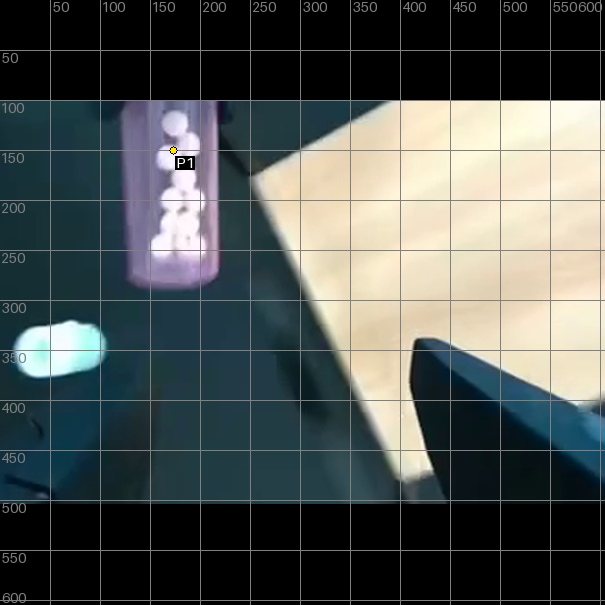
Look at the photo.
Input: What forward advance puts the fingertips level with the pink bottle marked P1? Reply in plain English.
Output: Roughly 4.1 centimeters.
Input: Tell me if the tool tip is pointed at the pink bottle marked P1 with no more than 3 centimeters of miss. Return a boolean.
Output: False
